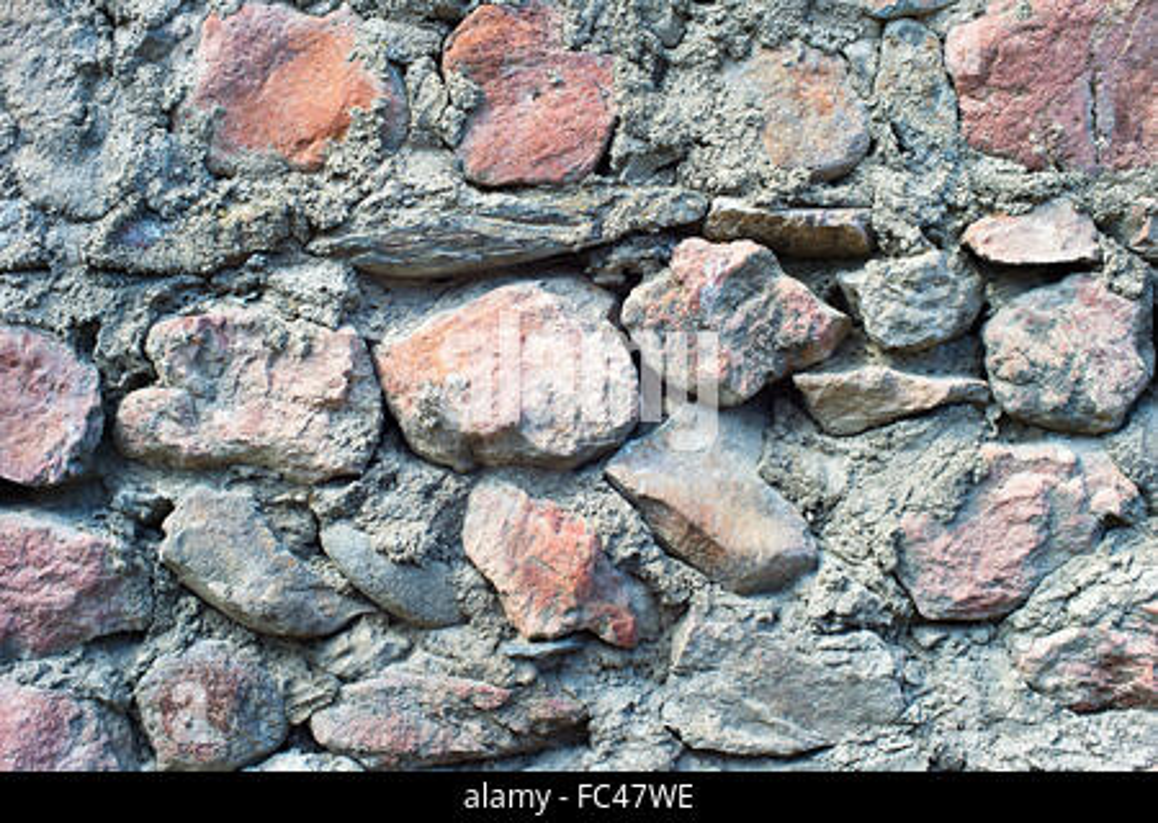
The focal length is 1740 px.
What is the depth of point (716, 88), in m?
1.515
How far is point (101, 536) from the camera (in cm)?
146.1
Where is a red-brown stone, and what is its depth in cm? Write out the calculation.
Location: (546, 567)
Edges: (472, 500), (634, 644)
Apparent span = sqrt((634 - 472)^2 + (644 - 500)^2) = 217 px
Real span: about 18.4 cm
Depth = focal length * real span / apparent span = 1740 * 18.4 / 217 = 147.5 cm
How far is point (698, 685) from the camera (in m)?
1.484
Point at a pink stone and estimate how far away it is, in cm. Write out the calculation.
Location: (441, 721)
Edges: (310, 723), (585, 718)
Apparent span = sqrt((585 - 310)^2 + (723 - 718)^2) = 275 px
Real span: about 23.3 cm
Depth = focal length * real span / apparent span = 1740 * 23.3 / 275 = 147.4 cm
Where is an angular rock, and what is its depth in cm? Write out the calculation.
Location: (505, 230)
Edges: (310, 250), (706, 204)
Apparent span = sqrt((706 - 310)^2 + (250 - 204)^2) = 399 px
Real span: about 34.4 cm
Depth = focal length * real span / apparent span = 1740 * 34.4 / 399 = 150.0 cm
